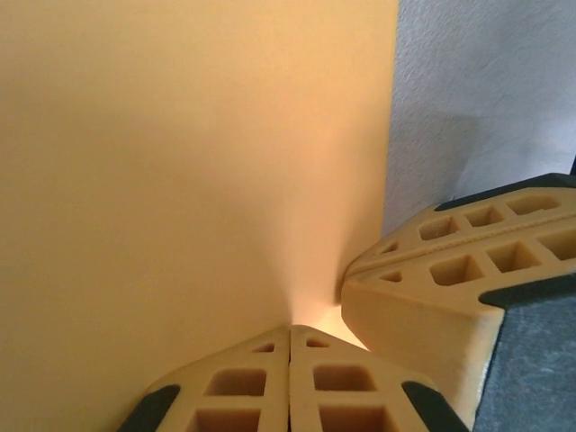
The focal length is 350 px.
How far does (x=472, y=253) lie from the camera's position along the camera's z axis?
0.270 ft

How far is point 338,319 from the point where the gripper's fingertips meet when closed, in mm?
20

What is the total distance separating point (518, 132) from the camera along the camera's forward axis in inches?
5.08

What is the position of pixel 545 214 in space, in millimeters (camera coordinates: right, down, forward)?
(64, 0, 84)

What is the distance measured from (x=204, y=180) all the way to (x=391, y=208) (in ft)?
0.192

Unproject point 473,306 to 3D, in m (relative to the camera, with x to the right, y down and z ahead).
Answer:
(0.037, 0.018, 0.068)

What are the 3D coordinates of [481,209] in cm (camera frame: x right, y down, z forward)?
(5.6, -0.1, 9.9)

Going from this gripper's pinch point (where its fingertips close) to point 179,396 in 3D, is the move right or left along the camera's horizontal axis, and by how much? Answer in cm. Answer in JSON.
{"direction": "left", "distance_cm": 1.9}

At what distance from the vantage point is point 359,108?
76 mm

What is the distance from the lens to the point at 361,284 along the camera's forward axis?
3.53 inches

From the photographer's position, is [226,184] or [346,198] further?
[346,198]

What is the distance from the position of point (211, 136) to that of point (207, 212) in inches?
0.55

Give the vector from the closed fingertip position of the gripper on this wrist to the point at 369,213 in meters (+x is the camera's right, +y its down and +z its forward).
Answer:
(0.022, -0.034, 0.001)

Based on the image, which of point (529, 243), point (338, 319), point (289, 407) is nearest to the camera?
point (289, 407)

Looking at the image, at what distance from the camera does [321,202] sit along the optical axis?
8.1 cm

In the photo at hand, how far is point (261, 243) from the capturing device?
75mm

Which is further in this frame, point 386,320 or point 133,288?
point 386,320

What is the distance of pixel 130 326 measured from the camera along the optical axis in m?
0.063

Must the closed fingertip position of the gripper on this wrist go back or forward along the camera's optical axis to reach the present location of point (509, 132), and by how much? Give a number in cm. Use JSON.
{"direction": "forward", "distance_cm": 3.1}

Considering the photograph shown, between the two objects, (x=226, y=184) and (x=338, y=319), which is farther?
(x=338, y=319)

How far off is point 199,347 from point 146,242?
29 mm

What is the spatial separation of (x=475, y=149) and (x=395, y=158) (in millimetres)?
42

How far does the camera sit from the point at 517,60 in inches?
4.23

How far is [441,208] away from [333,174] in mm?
48

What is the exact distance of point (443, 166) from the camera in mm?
106

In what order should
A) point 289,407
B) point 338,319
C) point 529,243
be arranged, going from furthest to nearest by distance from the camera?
point 338,319 > point 529,243 > point 289,407
